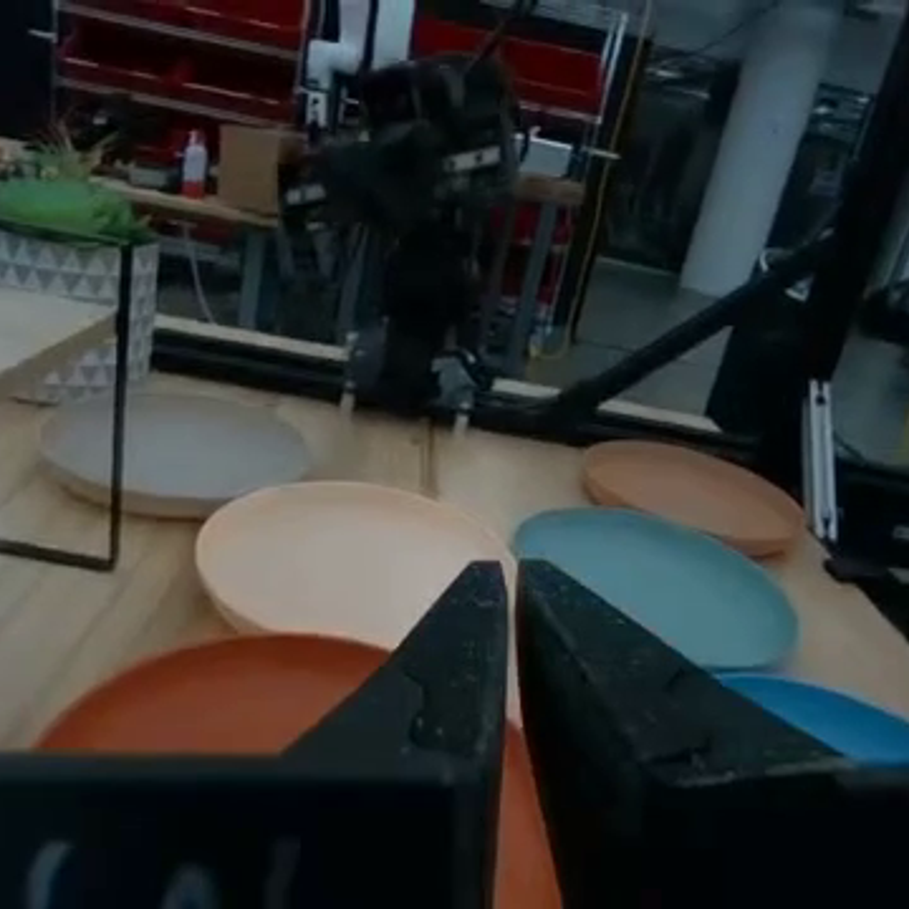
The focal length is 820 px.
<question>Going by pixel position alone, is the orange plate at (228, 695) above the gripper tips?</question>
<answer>no</answer>
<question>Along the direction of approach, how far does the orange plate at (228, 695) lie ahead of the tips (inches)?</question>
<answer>7.9 inches</answer>
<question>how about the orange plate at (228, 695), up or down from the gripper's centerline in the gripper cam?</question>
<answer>down</answer>
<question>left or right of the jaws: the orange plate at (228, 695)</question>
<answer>left</answer>
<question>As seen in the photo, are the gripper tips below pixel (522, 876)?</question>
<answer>no</answer>
